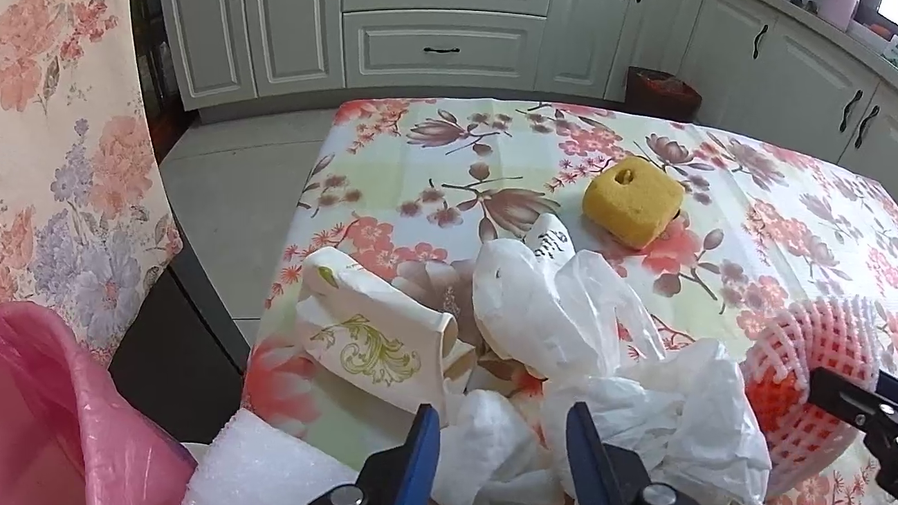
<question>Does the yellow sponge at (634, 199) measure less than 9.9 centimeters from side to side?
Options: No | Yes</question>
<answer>Yes</answer>
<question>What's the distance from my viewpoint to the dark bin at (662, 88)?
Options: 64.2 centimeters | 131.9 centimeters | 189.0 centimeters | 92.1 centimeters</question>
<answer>131.9 centimeters</answer>
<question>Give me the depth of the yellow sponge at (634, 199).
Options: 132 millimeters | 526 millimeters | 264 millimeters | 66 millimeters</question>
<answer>264 millimeters</answer>
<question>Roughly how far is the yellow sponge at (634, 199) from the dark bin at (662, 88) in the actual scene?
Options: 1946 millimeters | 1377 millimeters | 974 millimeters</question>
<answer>1377 millimeters</answer>
